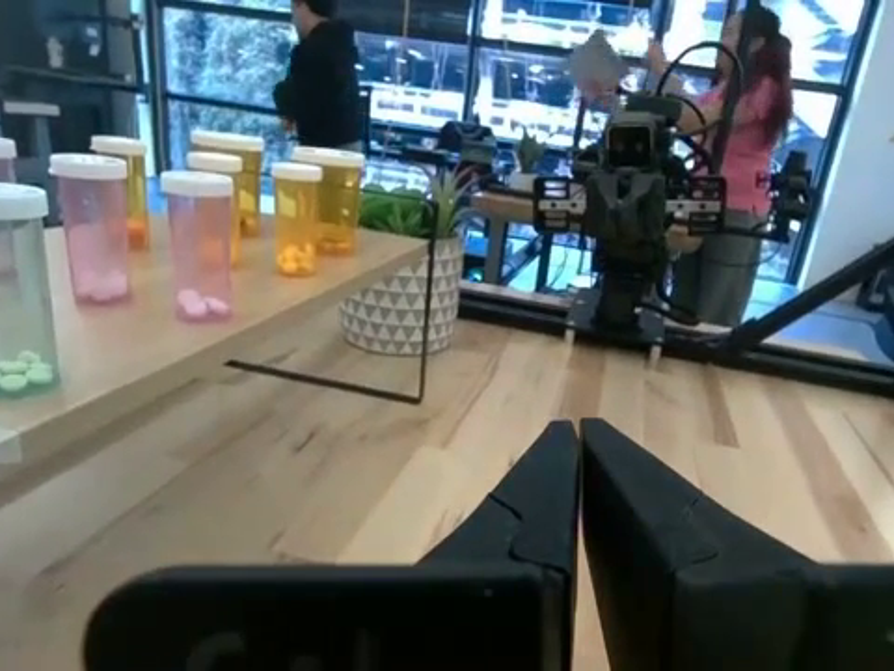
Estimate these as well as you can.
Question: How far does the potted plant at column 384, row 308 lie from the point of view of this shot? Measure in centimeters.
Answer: Around 61.7 cm.

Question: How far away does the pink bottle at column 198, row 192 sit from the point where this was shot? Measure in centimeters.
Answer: Roughly 23.8 cm from the viewpoint.

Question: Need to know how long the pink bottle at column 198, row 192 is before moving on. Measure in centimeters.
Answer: Maybe 6.2 cm.

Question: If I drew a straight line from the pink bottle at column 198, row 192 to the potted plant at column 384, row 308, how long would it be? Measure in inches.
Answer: The distance is about 14.9 in.

